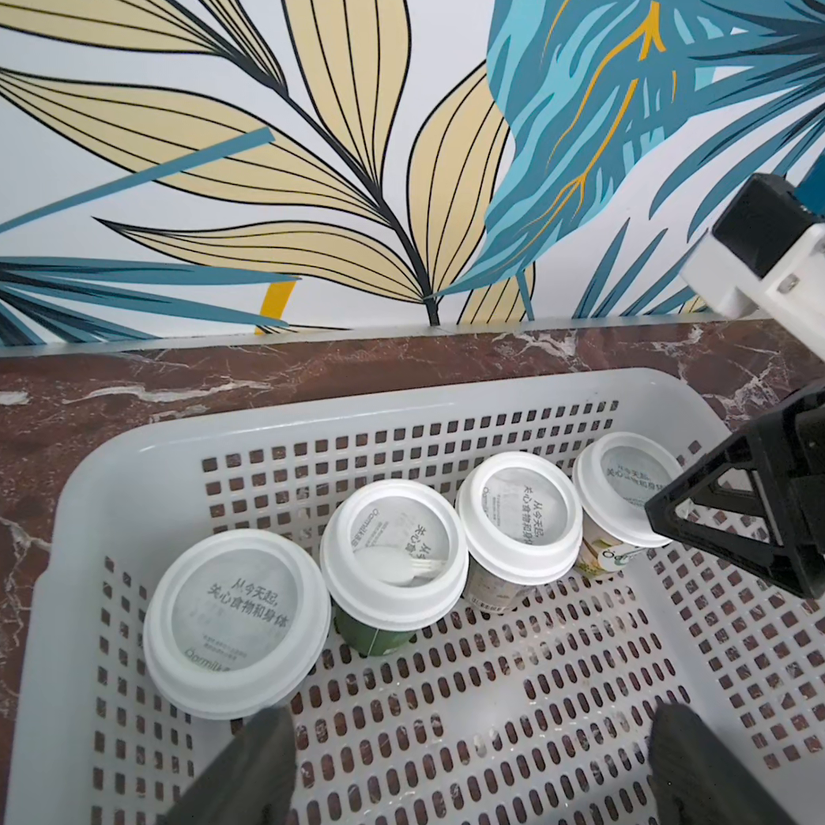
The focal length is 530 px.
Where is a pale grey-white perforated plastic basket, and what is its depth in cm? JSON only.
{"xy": [474, 788], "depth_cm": 27.0}
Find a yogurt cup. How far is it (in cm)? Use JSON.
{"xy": [237, 619], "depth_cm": 22.3}
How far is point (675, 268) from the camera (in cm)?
60.7
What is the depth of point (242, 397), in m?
0.40
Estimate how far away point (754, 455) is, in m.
0.20
